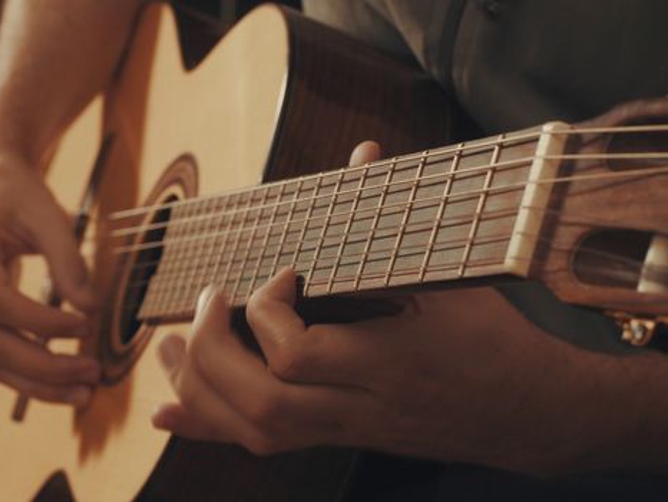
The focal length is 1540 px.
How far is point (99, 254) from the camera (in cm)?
88.8
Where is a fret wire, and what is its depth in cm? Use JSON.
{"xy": [479, 207], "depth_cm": 55.1}
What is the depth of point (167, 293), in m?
0.766
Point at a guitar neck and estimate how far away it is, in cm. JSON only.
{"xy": [353, 227], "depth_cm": 61.2}
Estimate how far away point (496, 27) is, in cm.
70.3
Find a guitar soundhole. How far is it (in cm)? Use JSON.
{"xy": [142, 273], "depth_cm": 82.2}
